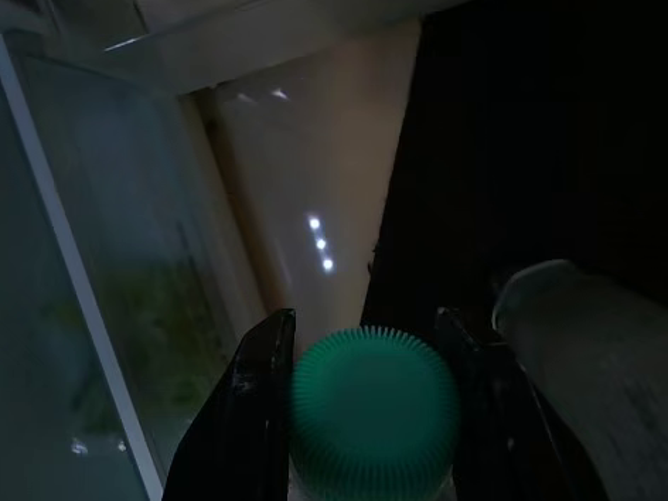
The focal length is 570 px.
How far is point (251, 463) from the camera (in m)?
0.071
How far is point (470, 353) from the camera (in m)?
0.089
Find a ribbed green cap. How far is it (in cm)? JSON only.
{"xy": [374, 394], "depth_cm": 9.0}
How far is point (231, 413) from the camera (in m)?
0.078
